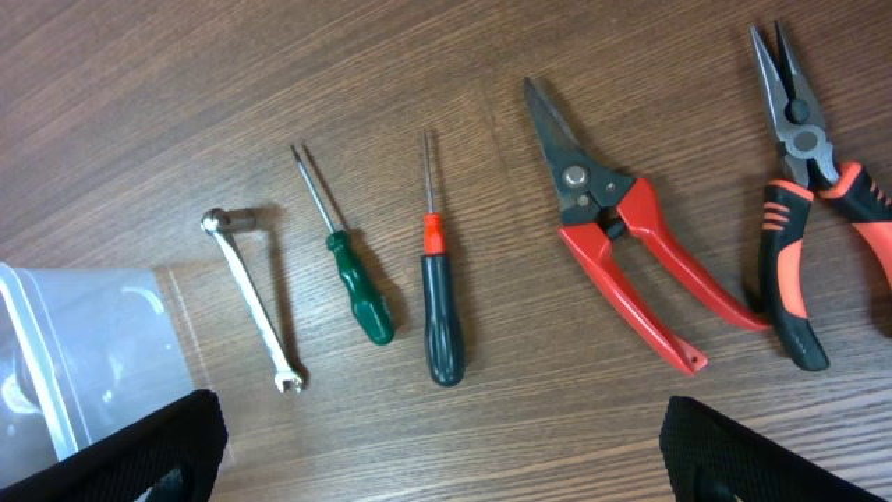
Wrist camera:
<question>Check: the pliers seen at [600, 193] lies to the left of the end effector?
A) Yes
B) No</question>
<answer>B)</answer>
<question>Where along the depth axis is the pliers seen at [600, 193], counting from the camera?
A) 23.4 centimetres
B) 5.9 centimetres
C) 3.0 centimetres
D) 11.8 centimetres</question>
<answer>A)</answer>
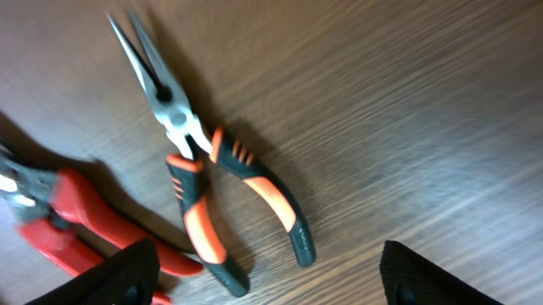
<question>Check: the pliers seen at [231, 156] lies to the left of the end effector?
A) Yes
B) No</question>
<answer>A)</answer>
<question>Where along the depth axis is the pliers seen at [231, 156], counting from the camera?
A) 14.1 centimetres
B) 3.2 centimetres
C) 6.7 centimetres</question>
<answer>A)</answer>
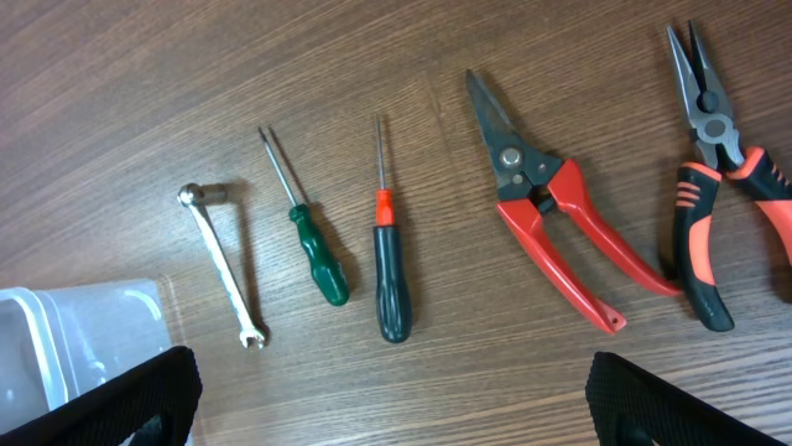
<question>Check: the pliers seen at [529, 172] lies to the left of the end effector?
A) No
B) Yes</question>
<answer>A)</answer>
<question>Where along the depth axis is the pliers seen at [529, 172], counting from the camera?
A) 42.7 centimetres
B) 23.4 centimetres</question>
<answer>B)</answer>
